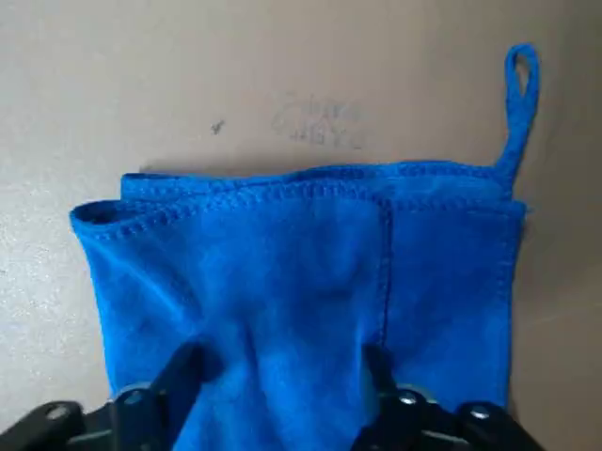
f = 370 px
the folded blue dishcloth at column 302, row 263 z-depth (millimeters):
136
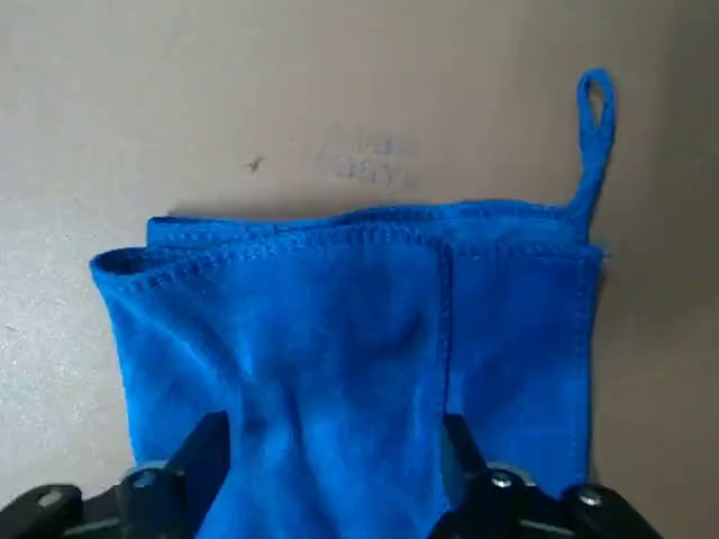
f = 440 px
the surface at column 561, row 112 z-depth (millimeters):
148
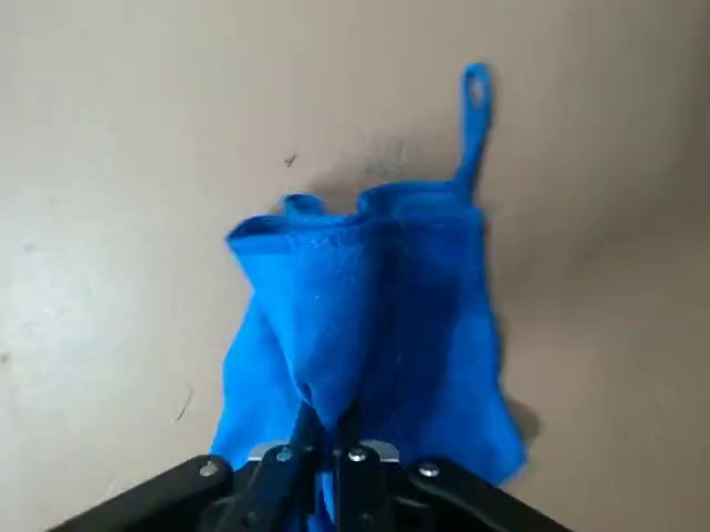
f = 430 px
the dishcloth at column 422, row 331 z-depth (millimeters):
190
